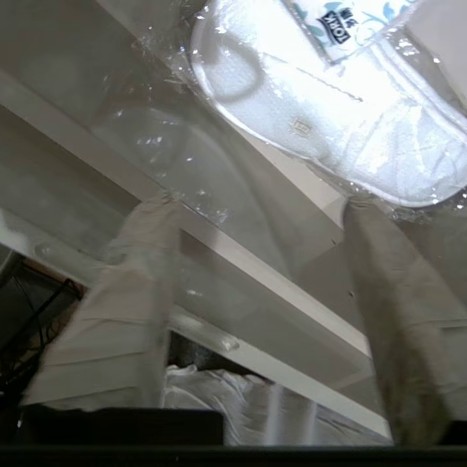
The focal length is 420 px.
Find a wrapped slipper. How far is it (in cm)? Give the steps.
Position in the image: (361, 130)
Edges: (210, 103), (449, 103)
Size in pixels = 449 - 210 = 239 px
Real size ≈ 18.2 cm
Distance from the camera = focal length * real size / size in pixels = 420 * 18.2 / 239 = 32.0 cm
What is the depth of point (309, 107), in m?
0.317
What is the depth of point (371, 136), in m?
0.332
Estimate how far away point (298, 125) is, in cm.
32.6
